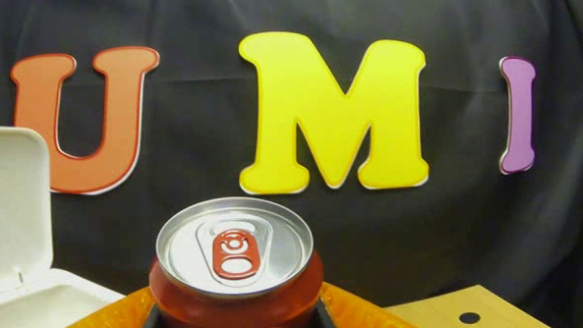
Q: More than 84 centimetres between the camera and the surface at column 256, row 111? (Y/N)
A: N.
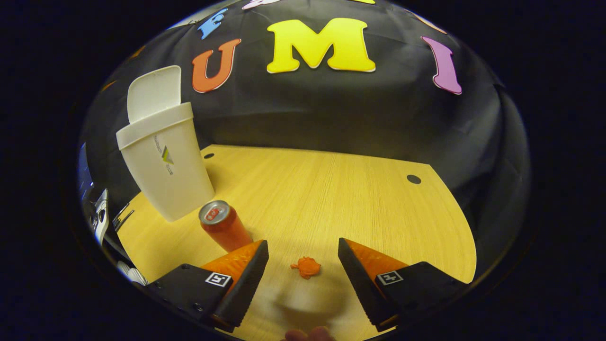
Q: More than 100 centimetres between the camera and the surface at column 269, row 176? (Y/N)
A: N.
